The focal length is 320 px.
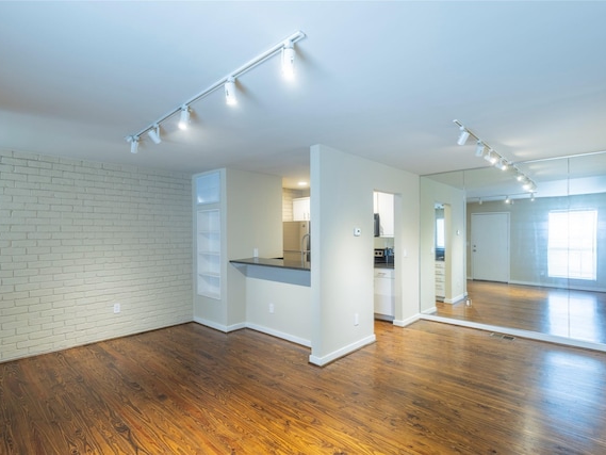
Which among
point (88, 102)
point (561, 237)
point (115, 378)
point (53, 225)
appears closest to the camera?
point (88, 102)

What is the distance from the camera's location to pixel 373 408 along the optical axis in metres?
2.67

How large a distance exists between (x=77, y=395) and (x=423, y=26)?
384cm

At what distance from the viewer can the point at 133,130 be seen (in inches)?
117

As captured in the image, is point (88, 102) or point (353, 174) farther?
point (353, 174)

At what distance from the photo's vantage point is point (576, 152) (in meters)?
3.98

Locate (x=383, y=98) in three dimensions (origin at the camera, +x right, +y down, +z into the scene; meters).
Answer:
(0.57, -0.92, 2.31)

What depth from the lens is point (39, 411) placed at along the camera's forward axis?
2597 millimetres

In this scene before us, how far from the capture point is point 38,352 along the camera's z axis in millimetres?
3785

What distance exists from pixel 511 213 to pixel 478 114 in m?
3.65

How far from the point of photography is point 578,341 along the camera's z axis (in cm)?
409

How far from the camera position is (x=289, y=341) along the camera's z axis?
4.30 metres

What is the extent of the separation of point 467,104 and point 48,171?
4.63 metres

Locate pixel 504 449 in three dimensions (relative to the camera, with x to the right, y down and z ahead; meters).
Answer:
(1.34, 1.48, 2.18)

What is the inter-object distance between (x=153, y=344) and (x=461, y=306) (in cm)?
501

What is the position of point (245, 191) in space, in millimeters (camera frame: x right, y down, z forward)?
(-898, -562, 4942)

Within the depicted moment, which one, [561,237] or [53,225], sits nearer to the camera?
[53,225]

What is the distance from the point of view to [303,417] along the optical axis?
8.36 feet

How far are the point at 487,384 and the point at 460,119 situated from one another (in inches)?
96.5

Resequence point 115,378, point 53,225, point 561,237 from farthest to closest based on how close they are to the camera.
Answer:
1. point 561,237
2. point 53,225
3. point 115,378

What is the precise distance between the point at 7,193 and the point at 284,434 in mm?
4007

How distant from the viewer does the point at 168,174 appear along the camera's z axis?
5007 mm

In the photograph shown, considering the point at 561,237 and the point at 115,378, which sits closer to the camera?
the point at 115,378
